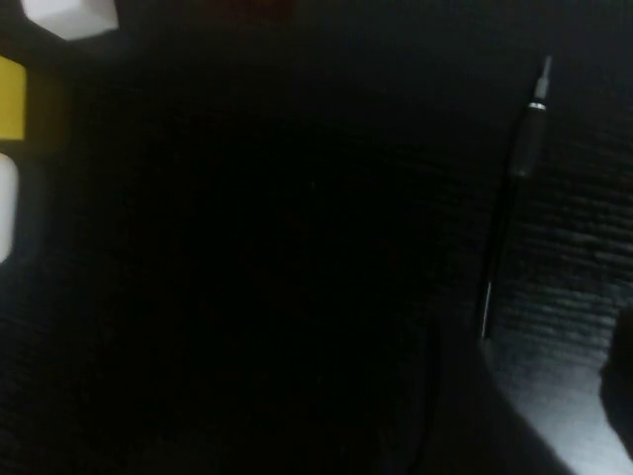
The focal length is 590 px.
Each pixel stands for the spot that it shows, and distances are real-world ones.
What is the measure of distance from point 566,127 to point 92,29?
21.8cm

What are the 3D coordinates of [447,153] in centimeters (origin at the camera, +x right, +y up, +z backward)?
(6.1, 3.9, -26.0)

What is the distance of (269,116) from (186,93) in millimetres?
40

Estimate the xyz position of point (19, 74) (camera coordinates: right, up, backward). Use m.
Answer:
(-0.131, 0.077, -0.272)

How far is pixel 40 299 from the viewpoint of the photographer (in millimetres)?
290

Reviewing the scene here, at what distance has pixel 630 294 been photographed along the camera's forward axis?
252 millimetres

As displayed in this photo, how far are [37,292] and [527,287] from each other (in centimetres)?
22.8

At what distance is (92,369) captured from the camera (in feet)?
0.946

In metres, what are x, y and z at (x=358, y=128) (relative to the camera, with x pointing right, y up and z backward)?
(0.022, 0.052, -0.266)

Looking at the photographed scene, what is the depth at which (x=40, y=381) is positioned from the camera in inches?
11.54

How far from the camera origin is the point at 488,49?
260 millimetres

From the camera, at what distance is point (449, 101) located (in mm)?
261

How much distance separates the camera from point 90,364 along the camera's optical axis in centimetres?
28.9

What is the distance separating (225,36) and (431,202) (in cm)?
12.0

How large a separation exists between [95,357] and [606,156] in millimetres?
248

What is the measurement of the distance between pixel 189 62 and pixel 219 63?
14 mm

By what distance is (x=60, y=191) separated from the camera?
0.932 ft

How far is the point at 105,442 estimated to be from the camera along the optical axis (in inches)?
11.38
